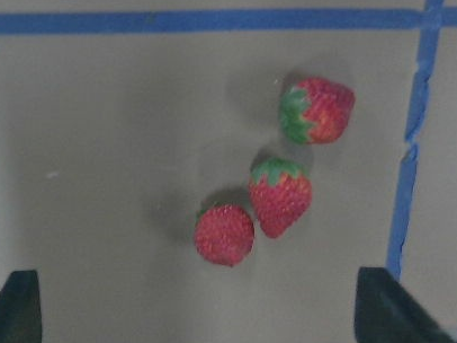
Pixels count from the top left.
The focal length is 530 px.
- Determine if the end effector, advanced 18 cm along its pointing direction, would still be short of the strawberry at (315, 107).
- No
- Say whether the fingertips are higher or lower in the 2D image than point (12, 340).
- Higher
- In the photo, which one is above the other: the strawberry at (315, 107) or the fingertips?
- The strawberry at (315, 107)
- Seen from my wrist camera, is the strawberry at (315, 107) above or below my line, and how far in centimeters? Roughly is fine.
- Up by 4 cm
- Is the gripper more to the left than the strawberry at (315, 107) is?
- Yes
